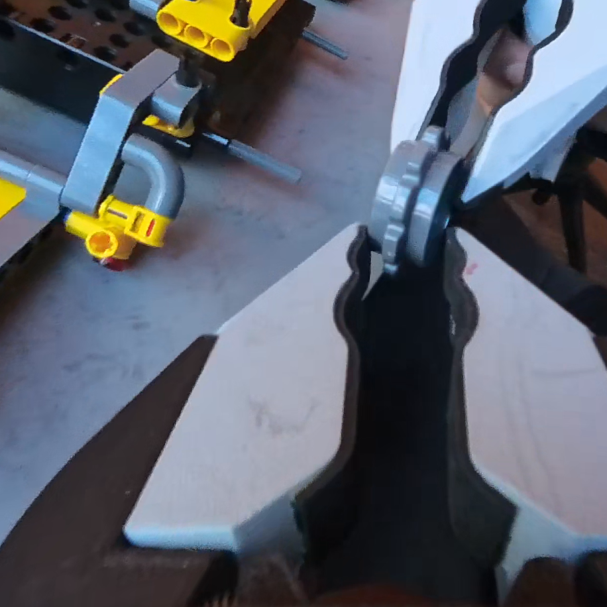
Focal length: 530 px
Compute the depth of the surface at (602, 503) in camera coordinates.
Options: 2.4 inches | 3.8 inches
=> 2.4 inches
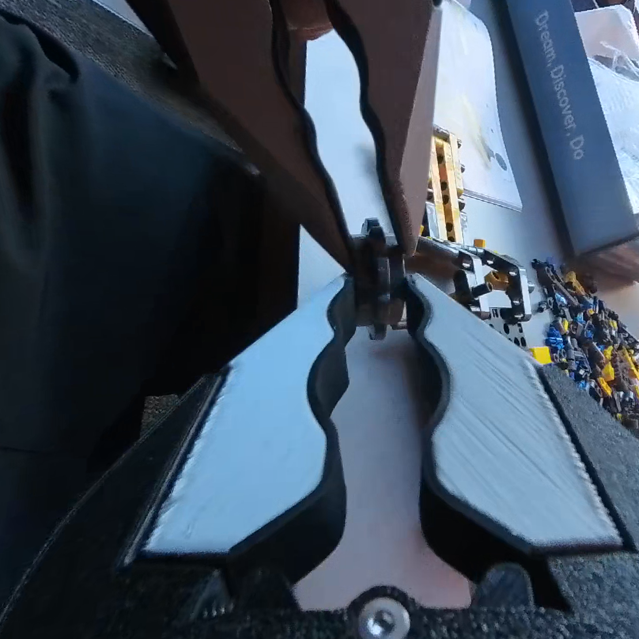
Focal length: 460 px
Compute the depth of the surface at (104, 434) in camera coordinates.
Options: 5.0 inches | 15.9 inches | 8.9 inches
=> 8.9 inches
